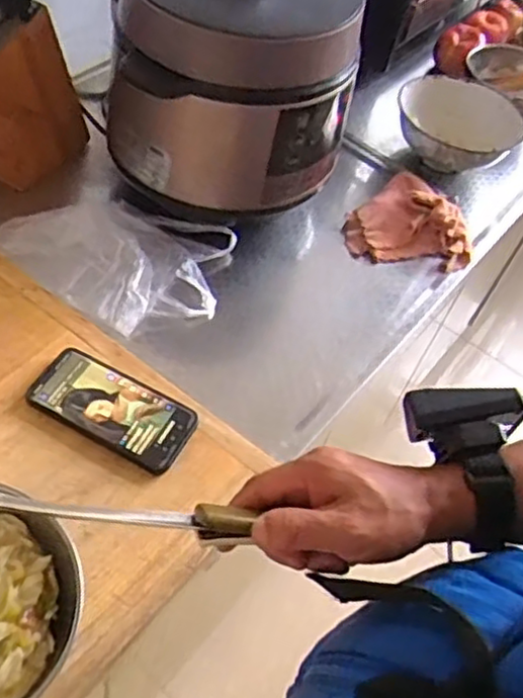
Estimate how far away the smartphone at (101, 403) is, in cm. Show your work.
Edges: (44, 369), (183, 448)
Real size parallel to the image plane ≈ 15.1 cm
Size in the image = sqrt((183 - 44)^2 + (448 - 369)^2) = 160 px
Focal length ≈ 700 px
Distance from the camera = focal length * real size / size in the image = 700 * 15.1 / 160 = 66.1 cm
